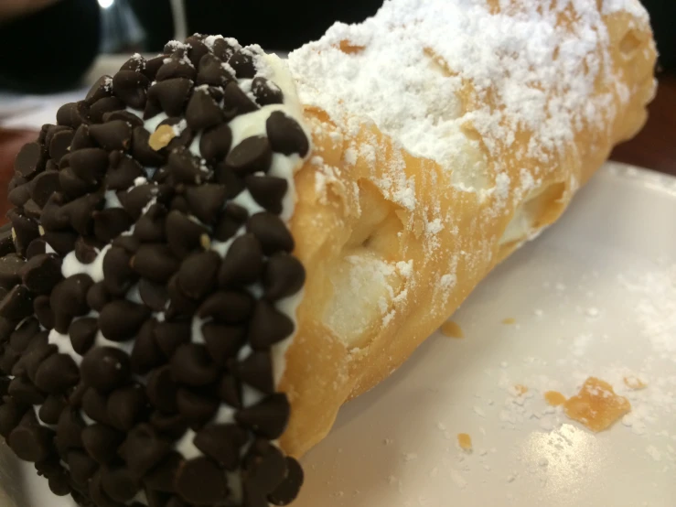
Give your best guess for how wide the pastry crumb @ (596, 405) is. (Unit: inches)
The pastry crumb @ (596, 405): about 0.3 in.
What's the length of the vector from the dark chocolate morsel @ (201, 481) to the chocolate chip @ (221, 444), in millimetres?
That's roughly 5 mm.
